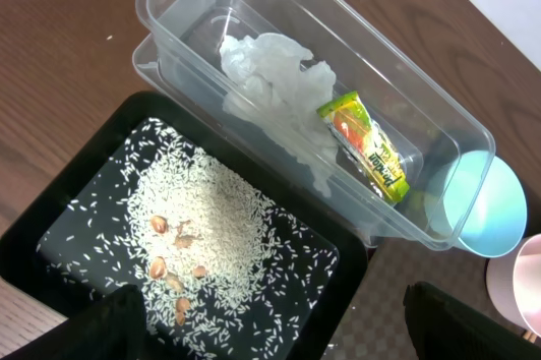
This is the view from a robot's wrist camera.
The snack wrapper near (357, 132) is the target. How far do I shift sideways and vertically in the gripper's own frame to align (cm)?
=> right by 9.2 cm / down by 3.6 cm
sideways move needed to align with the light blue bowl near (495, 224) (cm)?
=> right by 27.0 cm
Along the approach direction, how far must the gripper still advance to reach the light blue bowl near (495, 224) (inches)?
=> approx. 10.4 in
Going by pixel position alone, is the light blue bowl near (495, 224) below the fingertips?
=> no
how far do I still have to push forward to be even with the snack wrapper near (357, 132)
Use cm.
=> approx. 27.8 cm
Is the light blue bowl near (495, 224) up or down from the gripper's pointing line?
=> down
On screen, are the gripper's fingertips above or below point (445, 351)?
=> above
